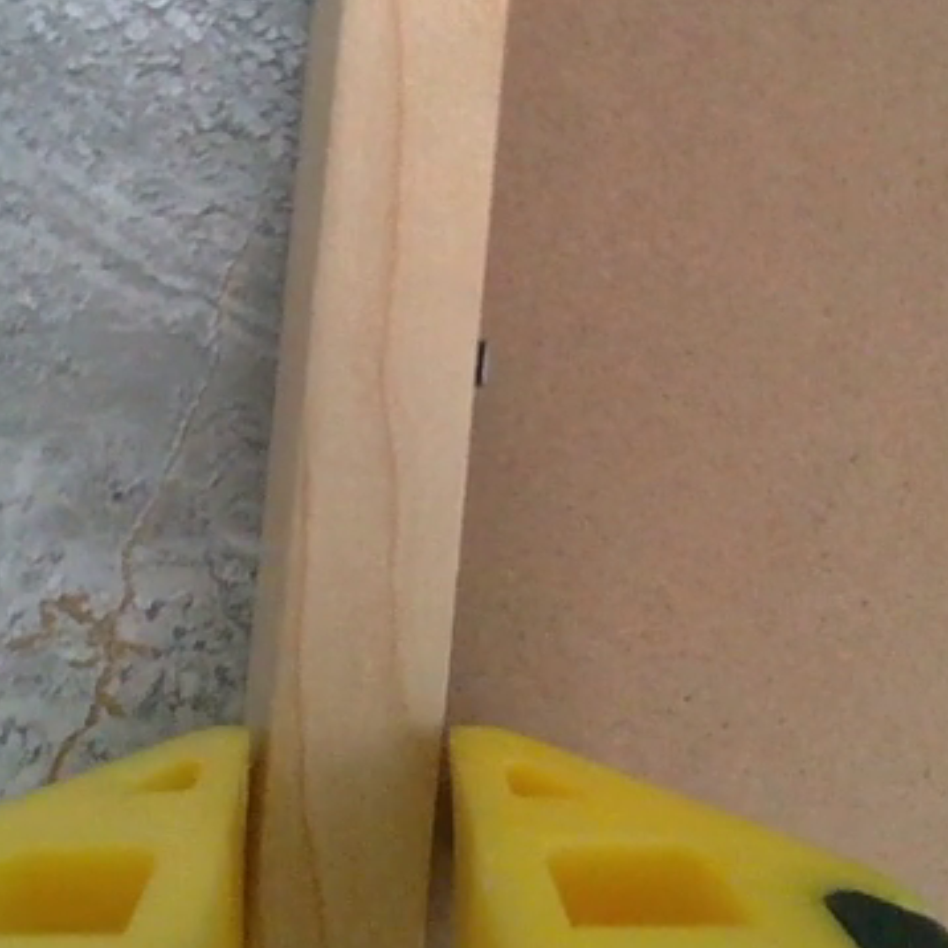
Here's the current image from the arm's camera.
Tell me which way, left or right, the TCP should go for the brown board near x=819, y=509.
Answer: With respect to the fingers, the brown board near x=819, y=509 is located on the right.
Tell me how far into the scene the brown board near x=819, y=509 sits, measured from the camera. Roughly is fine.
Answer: From the look of it, the brown board near x=819, y=509 is 11 cm from the camera.
